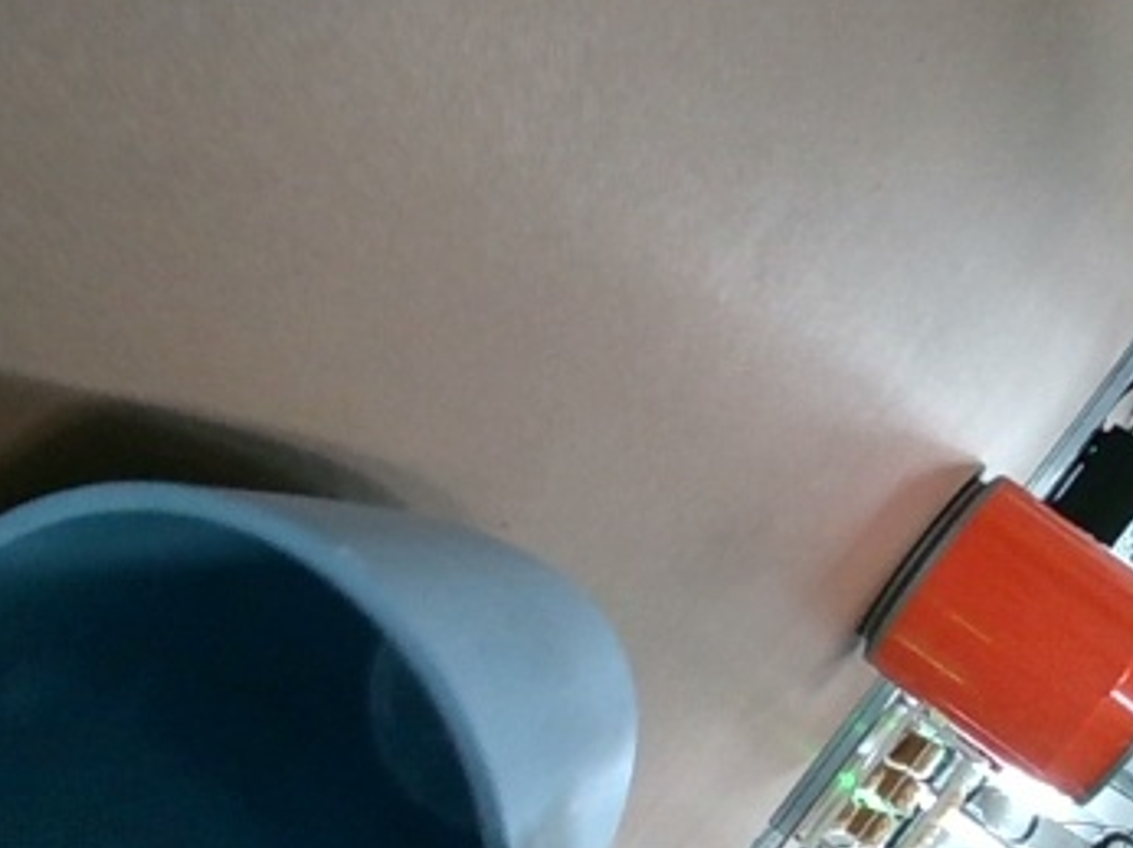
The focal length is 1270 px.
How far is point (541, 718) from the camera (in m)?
0.147
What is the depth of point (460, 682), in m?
0.125
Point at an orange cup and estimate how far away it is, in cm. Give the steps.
Location: (1036, 636)
Opposite edges: (961, 731), (1099, 543)
Size in pixels = √((1099 - 961)² + (731 - 543)²) = 233 px
True size ≈ 17.3 cm
Distance from the camera = focal length · true size / size in pixels = 1270 · 17.3 / 233 = 94.3 cm
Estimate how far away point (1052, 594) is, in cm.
91.3
